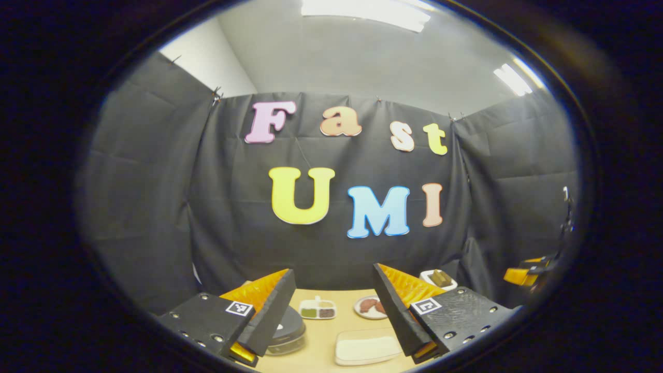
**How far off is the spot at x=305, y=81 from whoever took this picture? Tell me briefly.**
It's about 1672 millimetres away.

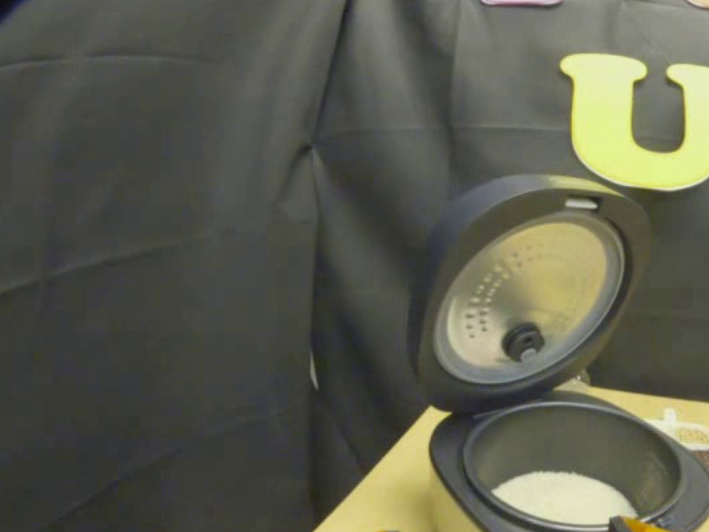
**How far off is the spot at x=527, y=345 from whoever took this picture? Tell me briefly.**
It's about 386 millimetres away.

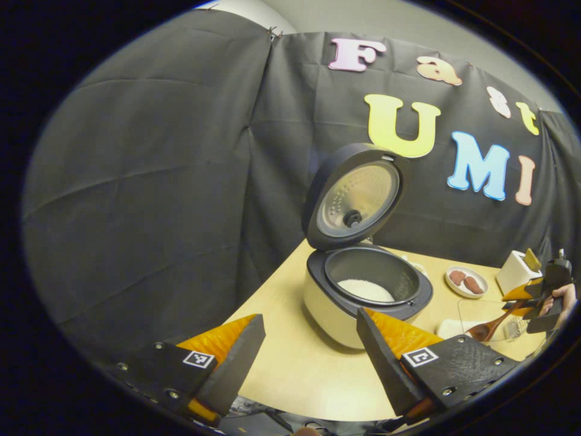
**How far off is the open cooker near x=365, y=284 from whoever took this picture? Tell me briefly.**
It's about 459 millimetres away.

